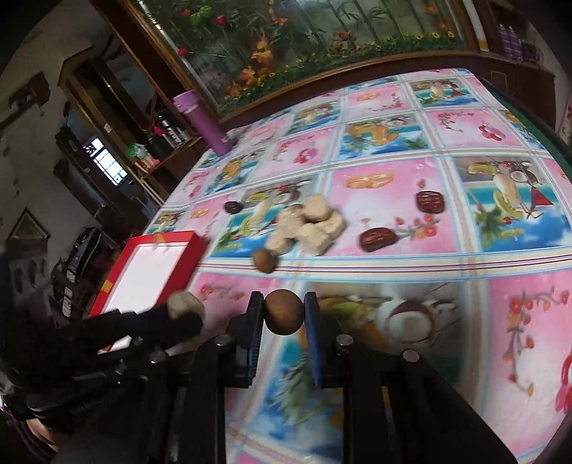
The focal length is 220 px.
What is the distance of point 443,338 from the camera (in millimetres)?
98

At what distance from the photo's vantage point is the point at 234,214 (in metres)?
0.309

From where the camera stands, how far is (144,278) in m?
0.319

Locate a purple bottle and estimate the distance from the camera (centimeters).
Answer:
(201, 121), 49.5 centimeters

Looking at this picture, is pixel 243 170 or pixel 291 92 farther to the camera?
pixel 291 92

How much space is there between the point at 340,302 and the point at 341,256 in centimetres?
4.1

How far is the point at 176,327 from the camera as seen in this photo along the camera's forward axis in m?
0.123

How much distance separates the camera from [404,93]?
1.031 feet

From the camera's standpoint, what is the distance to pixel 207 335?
0.189m

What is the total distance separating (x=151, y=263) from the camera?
339 millimetres

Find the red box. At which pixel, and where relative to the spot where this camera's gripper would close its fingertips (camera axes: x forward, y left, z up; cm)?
(163, 236), offset (19.8, 19.9, 4.4)

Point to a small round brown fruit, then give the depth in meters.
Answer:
(284, 314), 0.107 meters

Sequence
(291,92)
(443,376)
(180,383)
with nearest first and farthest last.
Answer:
(180,383) < (443,376) < (291,92)

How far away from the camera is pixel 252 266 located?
221 mm

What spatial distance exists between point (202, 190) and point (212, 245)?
0.705ft

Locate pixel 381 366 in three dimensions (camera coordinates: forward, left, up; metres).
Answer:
(0.066, -0.036, -0.046)

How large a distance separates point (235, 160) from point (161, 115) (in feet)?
5.411

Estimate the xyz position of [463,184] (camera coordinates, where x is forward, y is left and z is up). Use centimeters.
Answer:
(15.2, -17.1, 5.4)

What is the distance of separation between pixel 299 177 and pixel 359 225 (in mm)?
128

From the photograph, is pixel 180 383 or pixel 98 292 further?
pixel 98 292
